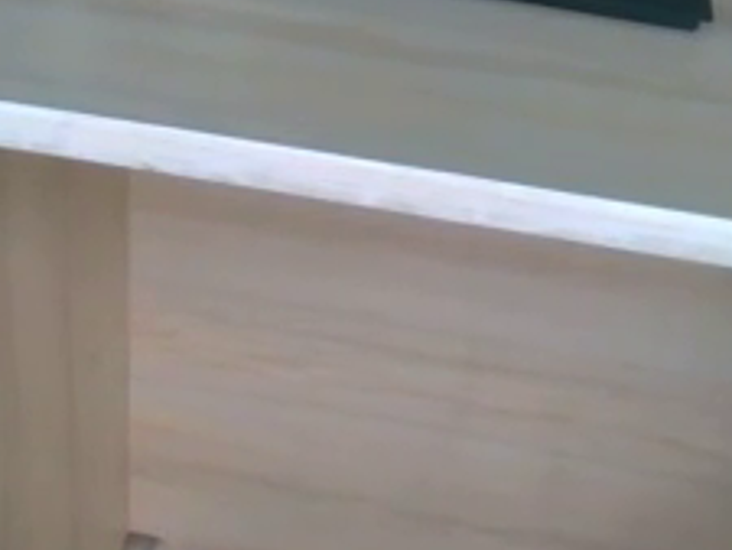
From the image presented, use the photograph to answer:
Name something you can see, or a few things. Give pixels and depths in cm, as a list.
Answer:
- counter [320,151]: 37.8 cm

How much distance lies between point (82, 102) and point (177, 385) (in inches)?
24.33

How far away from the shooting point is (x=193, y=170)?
0.384 m

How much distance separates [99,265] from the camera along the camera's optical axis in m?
0.836

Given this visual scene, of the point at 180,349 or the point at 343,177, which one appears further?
the point at 180,349

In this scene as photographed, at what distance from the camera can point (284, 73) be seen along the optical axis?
1.414 feet

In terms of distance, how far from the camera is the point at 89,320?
0.838m

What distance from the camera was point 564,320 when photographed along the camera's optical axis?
89.5cm

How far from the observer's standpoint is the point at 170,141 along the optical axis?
38.0cm

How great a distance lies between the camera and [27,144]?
1.270ft

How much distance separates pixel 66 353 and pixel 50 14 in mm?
400

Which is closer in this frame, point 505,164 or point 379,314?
point 505,164

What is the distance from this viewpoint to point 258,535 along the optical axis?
1.082m

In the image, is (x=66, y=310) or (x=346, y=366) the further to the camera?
(x=346, y=366)

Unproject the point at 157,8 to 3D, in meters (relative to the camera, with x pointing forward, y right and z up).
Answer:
(0.474, -0.094, 0.117)

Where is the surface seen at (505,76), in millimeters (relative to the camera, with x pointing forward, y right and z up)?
(452, 56, 80)

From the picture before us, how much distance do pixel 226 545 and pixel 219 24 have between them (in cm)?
75.1

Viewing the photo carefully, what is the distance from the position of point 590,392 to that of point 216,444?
0.357m
